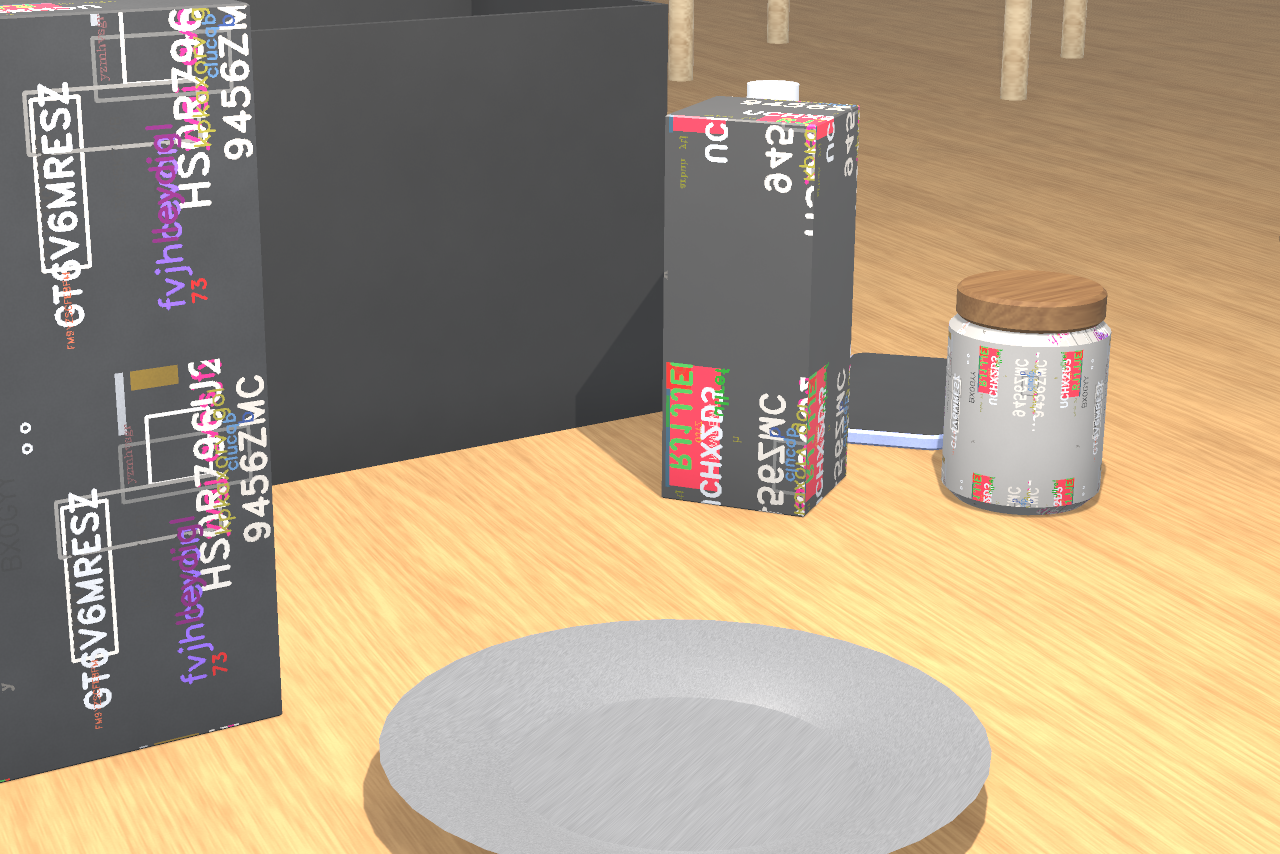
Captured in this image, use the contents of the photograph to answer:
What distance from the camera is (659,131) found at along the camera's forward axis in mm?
1130

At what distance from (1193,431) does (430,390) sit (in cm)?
40.7

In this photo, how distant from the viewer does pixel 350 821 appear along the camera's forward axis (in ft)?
2.35

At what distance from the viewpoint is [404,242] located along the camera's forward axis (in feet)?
3.48

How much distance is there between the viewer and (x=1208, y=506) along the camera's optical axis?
103.0 cm

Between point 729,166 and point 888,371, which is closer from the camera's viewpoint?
point 729,166

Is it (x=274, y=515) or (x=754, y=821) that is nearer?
(x=754, y=821)

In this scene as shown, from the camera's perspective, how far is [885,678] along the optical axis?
796 mm

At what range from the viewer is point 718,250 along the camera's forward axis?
0.99 meters

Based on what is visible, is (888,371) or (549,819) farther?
(888,371)

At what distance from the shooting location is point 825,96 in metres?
2.32

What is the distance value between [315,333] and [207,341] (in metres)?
0.30

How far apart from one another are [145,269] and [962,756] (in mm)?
322

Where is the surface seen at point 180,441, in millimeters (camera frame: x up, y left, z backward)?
(-5, 159, -746)

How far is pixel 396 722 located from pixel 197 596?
0.279 ft

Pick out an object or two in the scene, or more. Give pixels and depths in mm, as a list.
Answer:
- phone (897,401): 1169 mm
- plate (684,743): 766 mm

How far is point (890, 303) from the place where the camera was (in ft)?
4.66

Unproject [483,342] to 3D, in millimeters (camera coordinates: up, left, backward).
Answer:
(43, 80, -1100)
